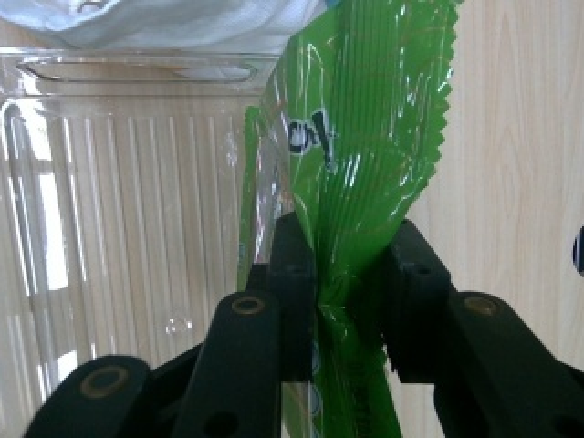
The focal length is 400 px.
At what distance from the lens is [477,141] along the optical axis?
0.26 metres

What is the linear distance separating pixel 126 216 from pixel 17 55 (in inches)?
3.61

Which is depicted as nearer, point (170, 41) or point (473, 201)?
point (170, 41)

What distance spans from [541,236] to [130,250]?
0.28 metres

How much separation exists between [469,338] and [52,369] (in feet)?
0.75

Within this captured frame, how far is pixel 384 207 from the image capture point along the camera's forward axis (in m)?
0.07

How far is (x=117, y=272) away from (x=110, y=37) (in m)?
0.13

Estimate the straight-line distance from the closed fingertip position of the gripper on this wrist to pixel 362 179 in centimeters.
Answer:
4.2

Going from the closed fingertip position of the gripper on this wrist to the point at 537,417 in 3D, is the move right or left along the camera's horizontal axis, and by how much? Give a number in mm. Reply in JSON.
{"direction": "right", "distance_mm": 17}

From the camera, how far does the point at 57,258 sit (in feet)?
0.69

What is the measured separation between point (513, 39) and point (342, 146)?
252 mm

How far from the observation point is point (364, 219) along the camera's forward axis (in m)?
0.07

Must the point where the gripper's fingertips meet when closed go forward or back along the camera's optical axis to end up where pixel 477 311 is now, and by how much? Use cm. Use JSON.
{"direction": "back", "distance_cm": 4.3}

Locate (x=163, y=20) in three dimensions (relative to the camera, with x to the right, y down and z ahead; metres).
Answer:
(-0.041, -0.064, 0.128)

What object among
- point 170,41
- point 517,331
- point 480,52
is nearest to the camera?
point 517,331

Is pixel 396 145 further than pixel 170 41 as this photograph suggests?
No

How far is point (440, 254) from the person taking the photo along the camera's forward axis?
26.2cm

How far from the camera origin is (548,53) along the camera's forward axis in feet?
0.86

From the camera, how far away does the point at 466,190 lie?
26.1 centimetres

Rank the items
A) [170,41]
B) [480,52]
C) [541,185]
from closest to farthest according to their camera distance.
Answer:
[170,41], [480,52], [541,185]

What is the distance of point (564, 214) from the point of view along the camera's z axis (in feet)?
0.93

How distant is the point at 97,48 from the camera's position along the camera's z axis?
128 mm

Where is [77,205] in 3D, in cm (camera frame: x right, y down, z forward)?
(-11.1, -0.7, 20.9)

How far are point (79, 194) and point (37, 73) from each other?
61mm

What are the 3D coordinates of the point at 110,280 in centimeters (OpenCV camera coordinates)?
(-9.8, 3.3, 21.7)

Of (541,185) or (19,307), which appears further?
(541,185)

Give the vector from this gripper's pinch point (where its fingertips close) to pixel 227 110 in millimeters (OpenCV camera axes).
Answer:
(-48, -68, 108)
